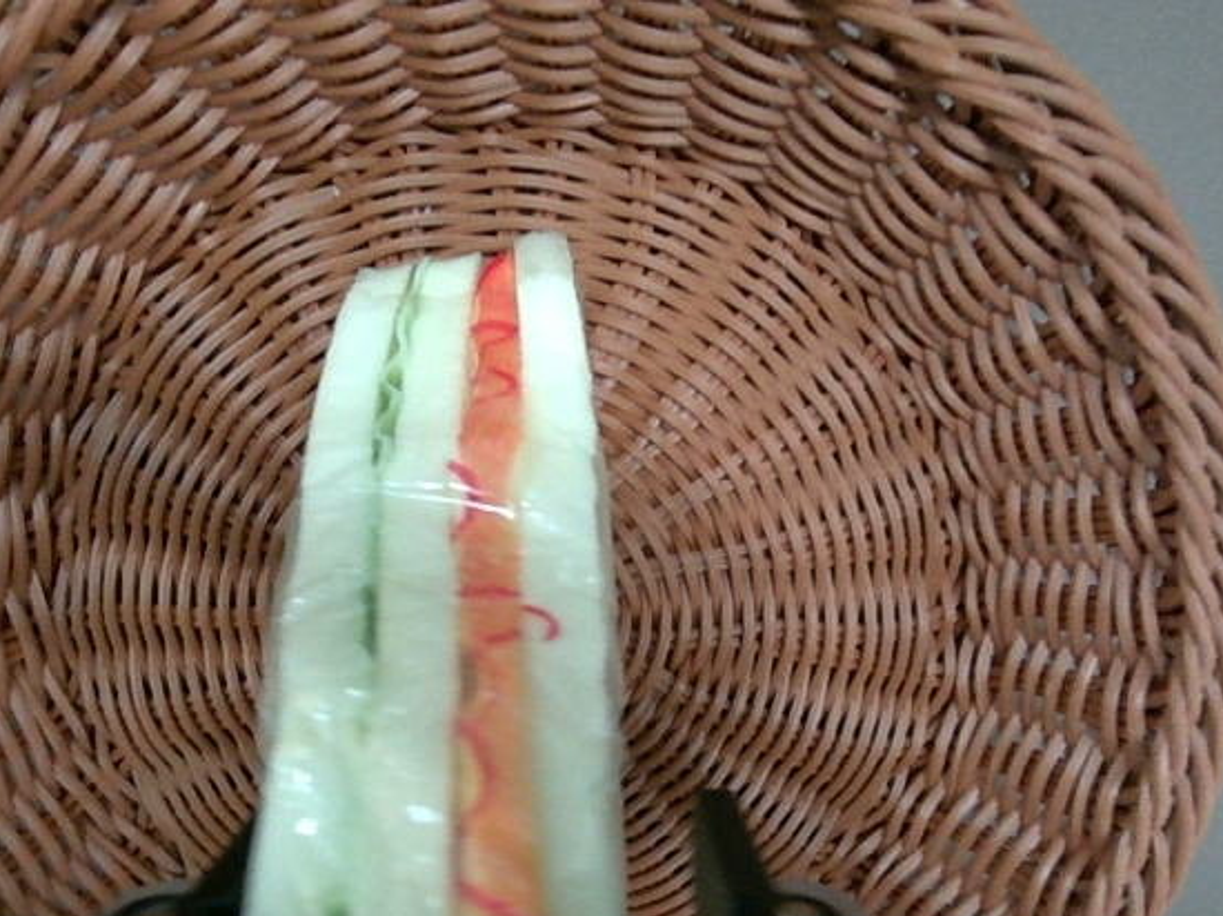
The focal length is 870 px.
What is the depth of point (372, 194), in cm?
19.2
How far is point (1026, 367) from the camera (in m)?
0.178
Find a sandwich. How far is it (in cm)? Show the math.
Position in the image: (445, 712)
Endpoints: (270, 650), (614, 650)
Span in pixels = 614 − 270 = 344 px
Physical span ≈ 5.4 cm
Depth = focal length × physical span / span in pixels = 870 × 5.4 / 344 = 13.7 cm
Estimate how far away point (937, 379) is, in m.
0.194
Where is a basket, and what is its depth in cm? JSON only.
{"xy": [923, 445], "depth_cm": 20.2}
